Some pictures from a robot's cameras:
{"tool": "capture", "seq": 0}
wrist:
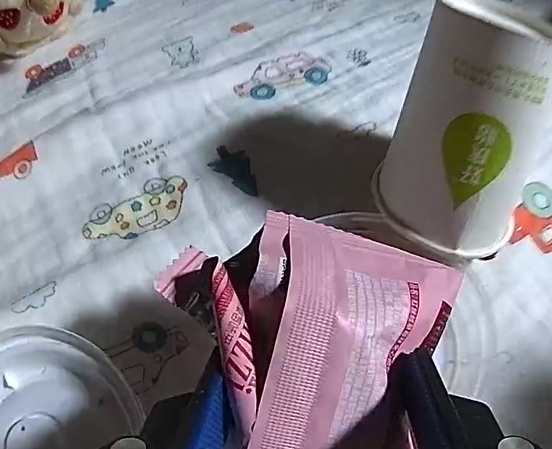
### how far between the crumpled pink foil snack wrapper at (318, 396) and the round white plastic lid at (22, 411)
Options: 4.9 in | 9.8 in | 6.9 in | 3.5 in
4.9 in

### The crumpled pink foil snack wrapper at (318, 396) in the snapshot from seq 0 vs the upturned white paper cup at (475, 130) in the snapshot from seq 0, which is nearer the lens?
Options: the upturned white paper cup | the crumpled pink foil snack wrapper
the crumpled pink foil snack wrapper

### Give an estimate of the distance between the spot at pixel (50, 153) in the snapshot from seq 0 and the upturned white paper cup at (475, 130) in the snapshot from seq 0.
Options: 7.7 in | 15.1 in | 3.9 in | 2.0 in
7.7 in

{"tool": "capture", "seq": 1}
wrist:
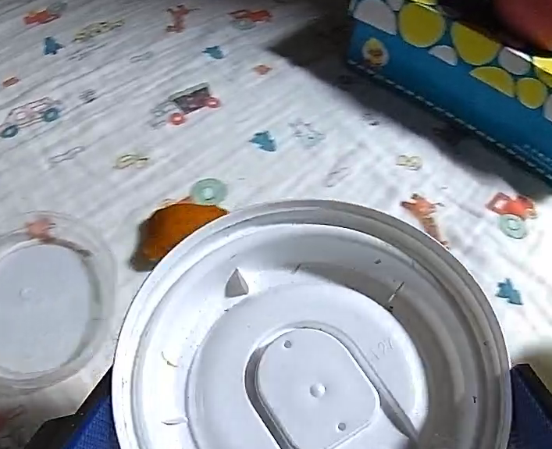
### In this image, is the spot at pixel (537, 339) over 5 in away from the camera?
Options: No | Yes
Yes

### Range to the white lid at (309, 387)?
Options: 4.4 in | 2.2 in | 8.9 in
4.4 in

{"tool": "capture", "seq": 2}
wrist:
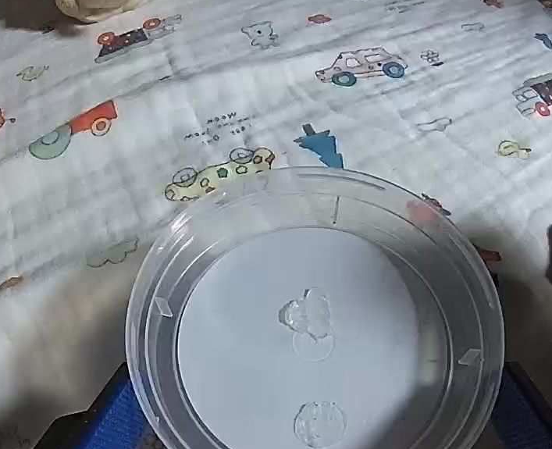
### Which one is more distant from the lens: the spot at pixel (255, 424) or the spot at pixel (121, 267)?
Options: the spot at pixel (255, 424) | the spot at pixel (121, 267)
the spot at pixel (121, 267)

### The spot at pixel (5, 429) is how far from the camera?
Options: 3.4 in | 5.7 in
5.7 in

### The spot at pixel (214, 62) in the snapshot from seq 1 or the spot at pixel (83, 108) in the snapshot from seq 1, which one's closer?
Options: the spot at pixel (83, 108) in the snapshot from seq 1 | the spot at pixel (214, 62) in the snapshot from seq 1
the spot at pixel (83, 108) in the snapshot from seq 1

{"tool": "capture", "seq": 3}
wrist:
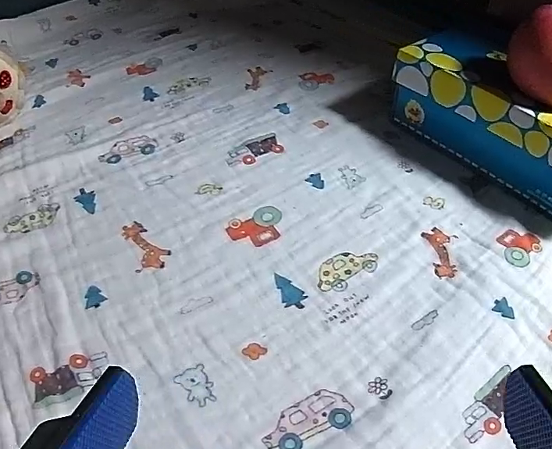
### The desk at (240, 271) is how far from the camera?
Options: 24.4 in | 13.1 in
13.1 in

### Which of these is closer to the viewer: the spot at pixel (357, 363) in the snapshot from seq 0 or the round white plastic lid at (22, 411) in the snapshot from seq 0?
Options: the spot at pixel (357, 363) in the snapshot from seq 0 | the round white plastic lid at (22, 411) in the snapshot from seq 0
the spot at pixel (357, 363) in the snapshot from seq 0

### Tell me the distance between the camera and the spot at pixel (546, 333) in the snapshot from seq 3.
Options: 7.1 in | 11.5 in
11.5 in

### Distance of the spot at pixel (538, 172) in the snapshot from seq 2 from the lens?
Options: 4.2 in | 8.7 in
8.7 in

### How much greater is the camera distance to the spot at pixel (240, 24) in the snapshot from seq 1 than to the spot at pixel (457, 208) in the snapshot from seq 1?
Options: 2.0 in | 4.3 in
4.3 in

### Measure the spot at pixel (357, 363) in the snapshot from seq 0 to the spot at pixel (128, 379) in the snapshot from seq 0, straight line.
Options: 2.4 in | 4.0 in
4.0 in

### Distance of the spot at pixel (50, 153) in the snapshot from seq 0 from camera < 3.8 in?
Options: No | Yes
No

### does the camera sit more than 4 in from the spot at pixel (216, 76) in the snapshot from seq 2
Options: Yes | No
Yes

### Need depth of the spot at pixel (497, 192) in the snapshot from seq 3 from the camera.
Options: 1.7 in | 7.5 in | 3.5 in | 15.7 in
15.7 in

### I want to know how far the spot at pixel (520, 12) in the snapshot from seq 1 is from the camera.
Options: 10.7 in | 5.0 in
10.7 in

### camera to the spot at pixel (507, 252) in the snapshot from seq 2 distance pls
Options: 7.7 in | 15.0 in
7.7 in

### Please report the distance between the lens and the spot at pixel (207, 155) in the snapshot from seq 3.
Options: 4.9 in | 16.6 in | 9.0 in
16.6 in

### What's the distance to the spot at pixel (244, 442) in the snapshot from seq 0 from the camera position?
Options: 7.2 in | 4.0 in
4.0 in

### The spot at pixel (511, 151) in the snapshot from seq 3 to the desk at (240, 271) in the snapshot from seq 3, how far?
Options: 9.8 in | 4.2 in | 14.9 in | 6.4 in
9.8 in

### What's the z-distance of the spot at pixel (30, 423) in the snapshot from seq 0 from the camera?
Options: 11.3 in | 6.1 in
6.1 in

